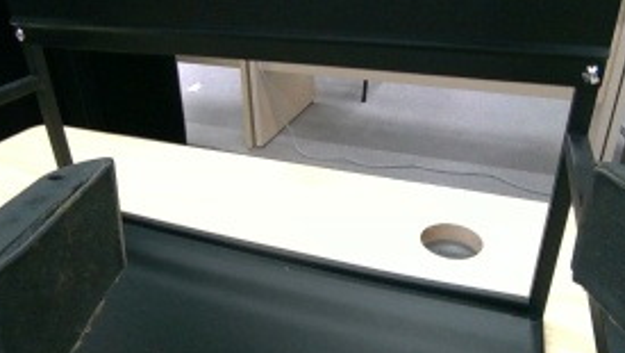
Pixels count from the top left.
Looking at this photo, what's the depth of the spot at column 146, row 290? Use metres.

0.319 metres

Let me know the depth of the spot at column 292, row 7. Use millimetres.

234 millimetres

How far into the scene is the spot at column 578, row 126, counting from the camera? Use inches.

8.6 inches

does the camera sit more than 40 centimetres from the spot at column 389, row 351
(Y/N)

N

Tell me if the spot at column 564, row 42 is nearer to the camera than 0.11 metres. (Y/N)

N

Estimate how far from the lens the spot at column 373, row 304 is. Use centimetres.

30.5 centimetres

